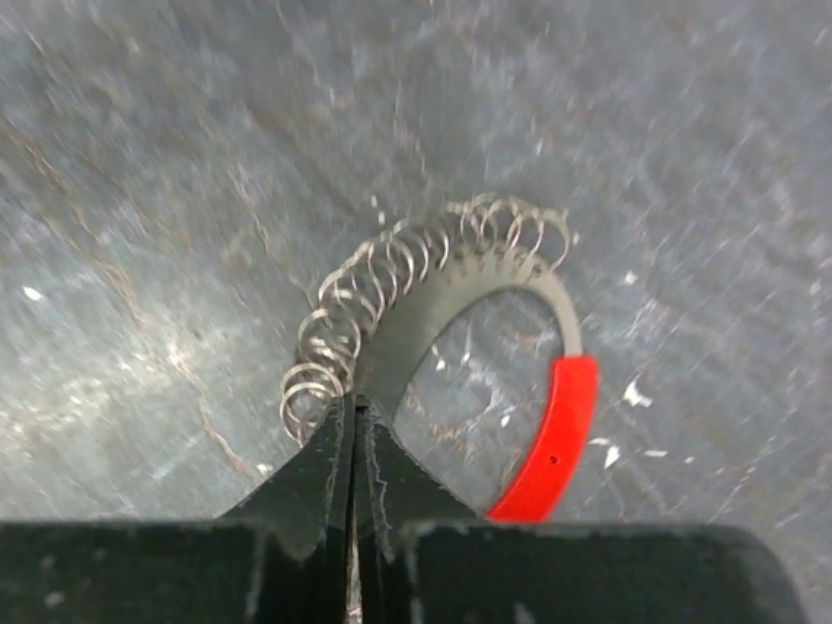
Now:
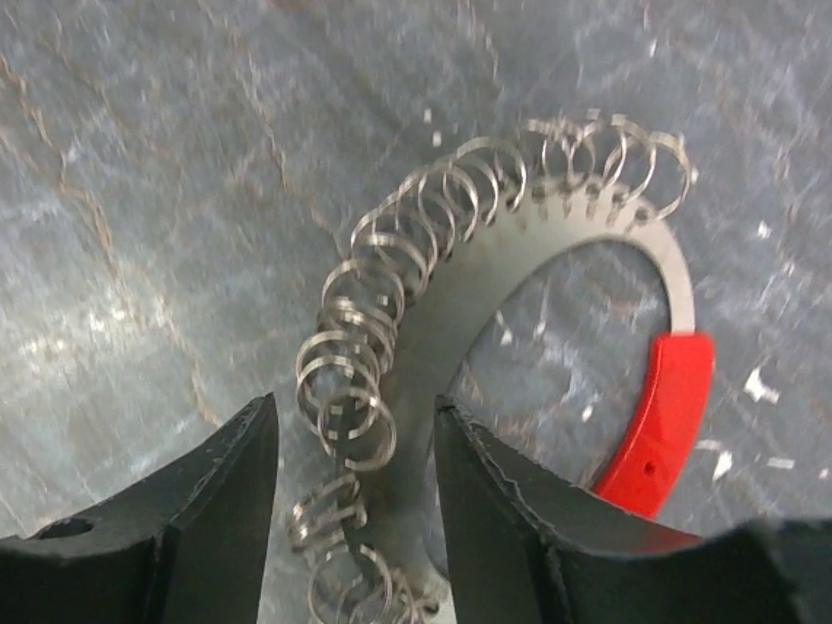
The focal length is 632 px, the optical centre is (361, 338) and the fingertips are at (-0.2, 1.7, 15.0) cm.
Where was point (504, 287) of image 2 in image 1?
[436, 327]
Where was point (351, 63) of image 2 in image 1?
[316, 164]
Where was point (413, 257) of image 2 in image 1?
[366, 306]
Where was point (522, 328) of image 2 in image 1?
[452, 357]
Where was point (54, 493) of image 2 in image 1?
[92, 499]
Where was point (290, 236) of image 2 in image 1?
[273, 294]
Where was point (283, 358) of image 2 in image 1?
[270, 386]
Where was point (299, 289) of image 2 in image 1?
[281, 333]
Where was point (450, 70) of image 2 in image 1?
[389, 167]
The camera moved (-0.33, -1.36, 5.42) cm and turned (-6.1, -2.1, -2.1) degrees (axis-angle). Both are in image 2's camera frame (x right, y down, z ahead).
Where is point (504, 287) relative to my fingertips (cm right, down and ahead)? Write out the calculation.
In image 1: (436, 327)
Lens distortion: small
Corrected for the turn = (436, 327) rotated by (6.1, 2.1, 2.1) degrees = (462, 262)
Shift in x = 462 - 504 = -42 px
Pixels from centre = 462 - 361 = 101 px
Depth = (focal length * move right - pixels from centre * move ahead) / shift = (632 * (-0.33) - 101 * 5.42) / (-42) = (-208.56 - 547.42) / (-42) = -755.98 / (-42) = 18.0 cm
Right of the camera = (x - centre x) * depth / focal length = (504 - 361) * 18.0 / 632 = 4.1 cm
Down from the camera = (y - centre y) * depth / focal length = (287 - 338) * 18.0 / 632 = -1.5 cm
Offset = (right, down, depth) - fingertips = (4.1, -1.5, 18.0) - (-0.2, 1.7, 15.0) = (4.3, -3.2, 3.0) cm
If I closed now, would that point be between the fingertips? no
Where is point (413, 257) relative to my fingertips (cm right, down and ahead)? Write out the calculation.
In image 1: (366, 306)
Lens distortion: small
Corrected for the turn = (366, 306) rotated by (6.1, 2.1, 2.1) degrees = (392, 238)
Shift in x = 392 - 413 = -21 px
Pixels from centre = 392 - 361 = 31 px
Depth = (focal length * move right - pixels from centre * move ahead) / shift = (632 * (-0.33) - 31 * 5.42) / (-21) = (-208.56 - 168.02) / (-21) = -376.58 / (-21) = 17.9 cm
Right of the camera = (x - centre x) * depth / focal length = (413 - 361) * 17.9 / 632 = 1.5 cm
Down from the camera = (y - centre y) * depth / focal length = (257 - 338) * 17.9 / 632 = -2.3 cm
Offset = (right, down, depth) - fingertips = (1.5, -2.3, 17.9) - (-0.2, 1.7, 15.0) = (1.7, -4.0, 2.9) cm
If I closed now, would that point be between the fingertips? no
